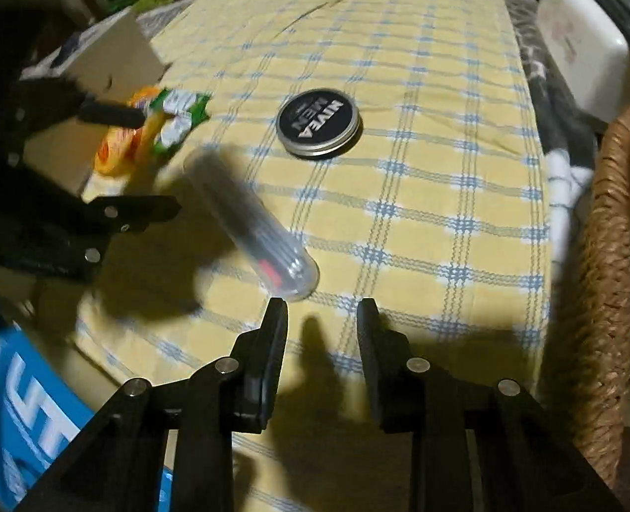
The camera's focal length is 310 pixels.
In this image, the yellow checked cloth at (422, 217) is behind the spot at (525, 326) by roughly 3.8 centimetres.
In this image, the spot at (367, 59) is behind the dark round Nivea tin at (319, 122) by roughly 3.7 centimetres.
In this image, the spot at (178, 226) is behind the spot at (363, 248) by roughly 3.4 centimetres.
In this image, the spot at (411, 343) is behind the spot at (188, 406) by roughly 8.5 centimetres.
In this image, the orange packet at (120, 148) is behind the spot at (442, 262) by roughly 6.0 centimetres.
